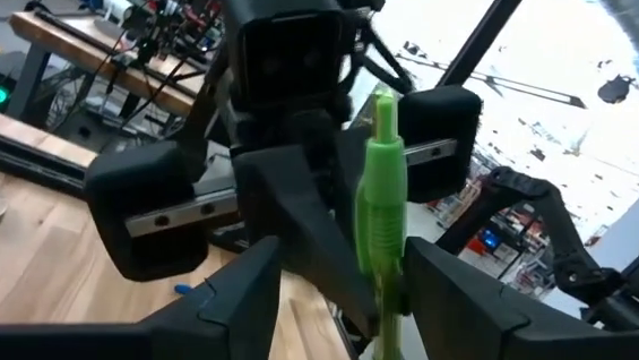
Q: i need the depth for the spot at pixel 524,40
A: 413.9cm
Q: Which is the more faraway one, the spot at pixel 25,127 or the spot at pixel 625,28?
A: The spot at pixel 625,28
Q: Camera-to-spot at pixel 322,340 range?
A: 61.4cm
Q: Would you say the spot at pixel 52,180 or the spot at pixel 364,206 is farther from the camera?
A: The spot at pixel 52,180
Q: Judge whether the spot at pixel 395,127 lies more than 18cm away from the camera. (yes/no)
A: No
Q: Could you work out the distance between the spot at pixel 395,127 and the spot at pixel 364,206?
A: 2.5cm
